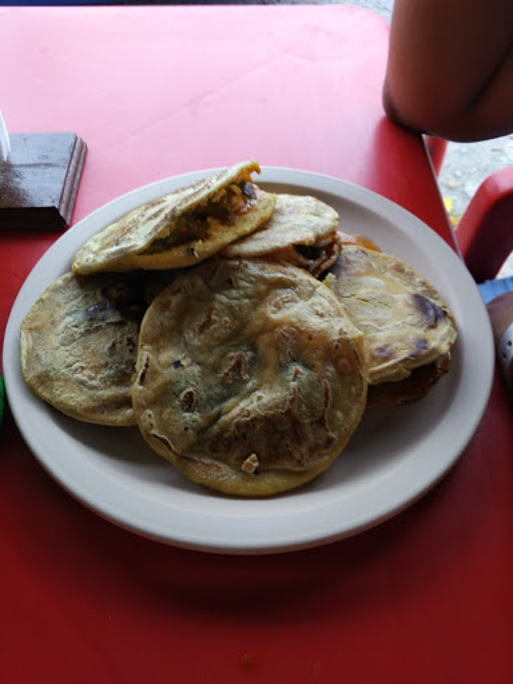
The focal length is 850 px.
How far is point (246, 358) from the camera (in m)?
0.429
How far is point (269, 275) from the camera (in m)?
0.434
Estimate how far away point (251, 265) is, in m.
0.438
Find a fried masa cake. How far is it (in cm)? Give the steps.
Pixel: (247, 376)
Endpoints: (199, 266), (298, 485)
Apparent size = √((298 − 199)² + (485 − 266)²) = 240 px
True size ≈ 12.0 cm
Distance = focal length × true size / apparent size = 850 × 12.0 / 240 = 42.5 cm
